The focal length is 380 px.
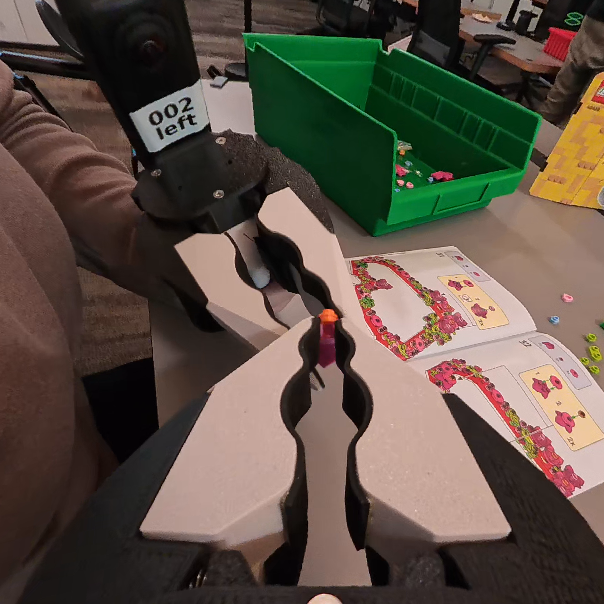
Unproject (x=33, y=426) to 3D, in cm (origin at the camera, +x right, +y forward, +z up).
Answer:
(-11.6, 16.8, -5.6)

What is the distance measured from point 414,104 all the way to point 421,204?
0.791 feet

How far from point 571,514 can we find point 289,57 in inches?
22.82

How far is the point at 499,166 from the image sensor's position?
45.6 centimetres

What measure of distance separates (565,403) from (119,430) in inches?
14.55

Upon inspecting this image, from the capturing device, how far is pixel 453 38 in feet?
7.281

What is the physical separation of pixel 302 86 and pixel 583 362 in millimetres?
366

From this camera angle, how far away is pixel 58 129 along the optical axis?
33.6cm

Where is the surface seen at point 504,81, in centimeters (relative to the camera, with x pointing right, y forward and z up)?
(150.9, 296.1, 157.4)

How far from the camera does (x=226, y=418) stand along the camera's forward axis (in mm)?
87

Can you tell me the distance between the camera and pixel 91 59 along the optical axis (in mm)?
174

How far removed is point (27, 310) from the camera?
0.193m

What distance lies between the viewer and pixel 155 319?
28.5 cm

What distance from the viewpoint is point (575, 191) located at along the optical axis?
50.0 cm

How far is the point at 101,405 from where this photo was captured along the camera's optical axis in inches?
14.36

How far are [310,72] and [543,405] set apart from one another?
502 mm

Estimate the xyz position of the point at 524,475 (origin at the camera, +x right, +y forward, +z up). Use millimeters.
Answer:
(44, 67, -34)
